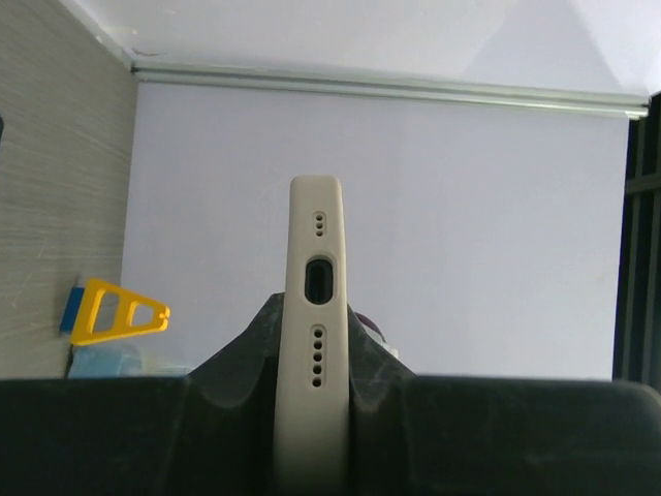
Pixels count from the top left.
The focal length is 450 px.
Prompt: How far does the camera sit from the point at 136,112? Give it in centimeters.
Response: 81.3 centimeters

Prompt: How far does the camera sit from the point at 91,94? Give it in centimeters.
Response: 64.4 centimeters

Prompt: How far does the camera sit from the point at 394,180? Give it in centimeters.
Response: 84.4 centimeters

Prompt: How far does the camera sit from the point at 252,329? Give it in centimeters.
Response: 10.8 centimeters

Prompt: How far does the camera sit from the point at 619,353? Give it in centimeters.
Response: 256.6 centimeters

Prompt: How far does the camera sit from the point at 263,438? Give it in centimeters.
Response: 7.2 centimeters

